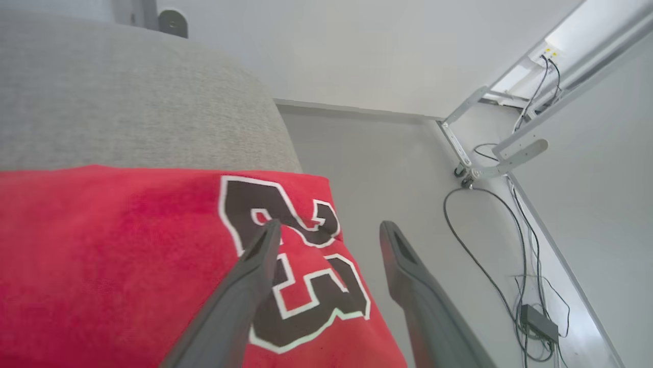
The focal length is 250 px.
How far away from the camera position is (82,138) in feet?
0.535

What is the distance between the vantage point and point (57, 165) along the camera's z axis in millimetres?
150

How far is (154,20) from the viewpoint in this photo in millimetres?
403

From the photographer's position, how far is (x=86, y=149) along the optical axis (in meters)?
0.162

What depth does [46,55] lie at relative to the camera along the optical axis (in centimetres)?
18.2

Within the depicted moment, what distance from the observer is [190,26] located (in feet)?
1.446

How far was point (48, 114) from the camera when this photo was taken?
16.1cm
